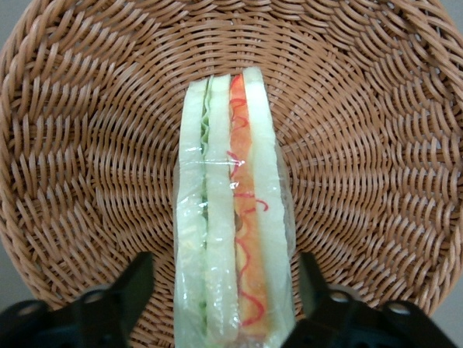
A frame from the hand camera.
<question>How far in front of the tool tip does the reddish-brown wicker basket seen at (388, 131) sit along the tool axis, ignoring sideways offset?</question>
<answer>5.6 cm or so.</answer>
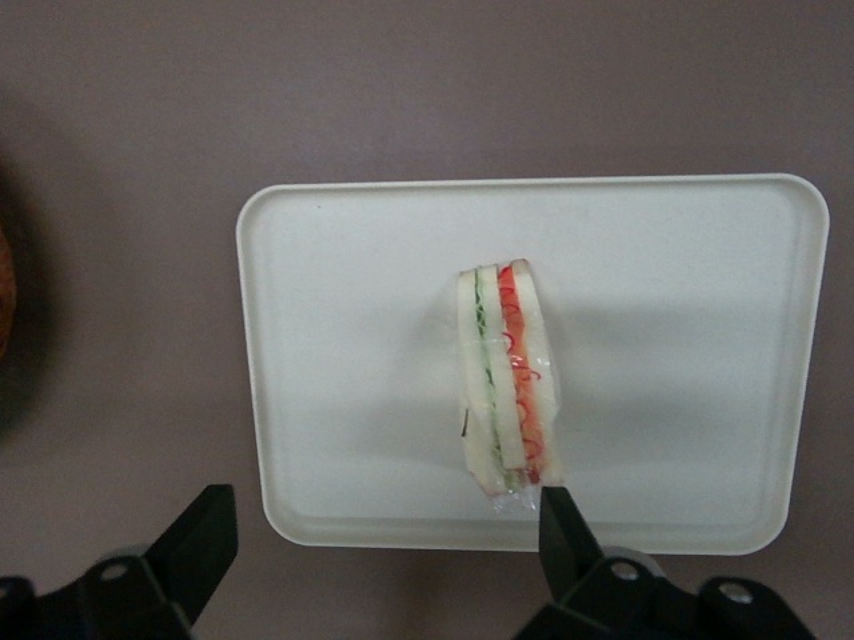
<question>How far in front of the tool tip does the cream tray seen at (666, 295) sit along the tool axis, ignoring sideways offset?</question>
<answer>18.8 cm or so.</answer>
